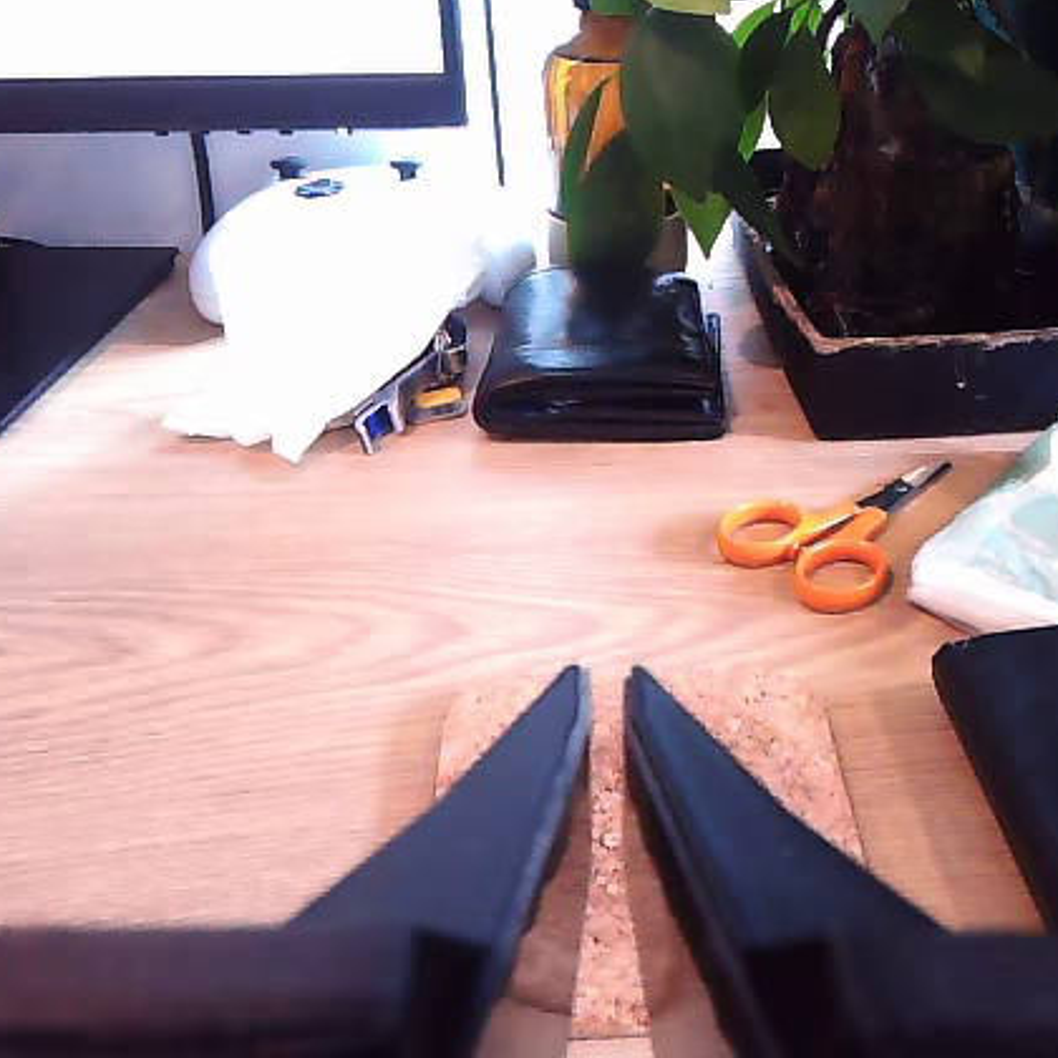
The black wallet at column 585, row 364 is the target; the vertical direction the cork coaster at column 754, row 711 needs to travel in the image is up.
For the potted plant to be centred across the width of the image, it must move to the left.
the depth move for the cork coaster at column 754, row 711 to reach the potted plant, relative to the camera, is farther
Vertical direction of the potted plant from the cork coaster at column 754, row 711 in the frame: up
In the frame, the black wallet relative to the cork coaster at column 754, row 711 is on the left.
